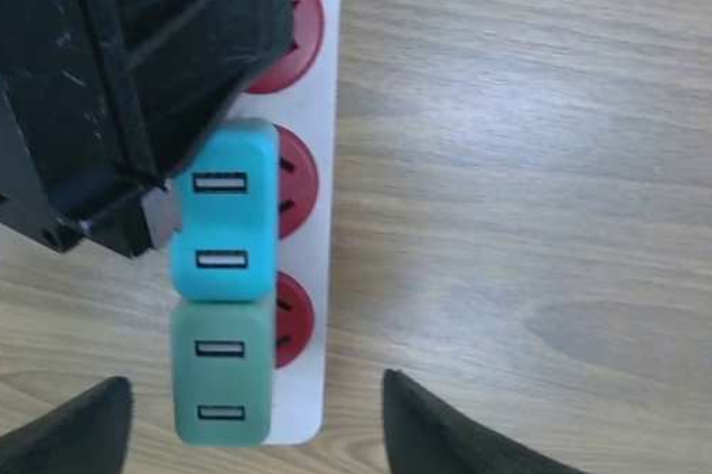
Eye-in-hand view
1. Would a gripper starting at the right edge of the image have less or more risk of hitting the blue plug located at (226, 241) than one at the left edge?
Less.
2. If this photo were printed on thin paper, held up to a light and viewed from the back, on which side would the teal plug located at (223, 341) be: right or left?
Right.
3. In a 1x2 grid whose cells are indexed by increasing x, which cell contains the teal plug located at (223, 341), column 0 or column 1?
Column 0.
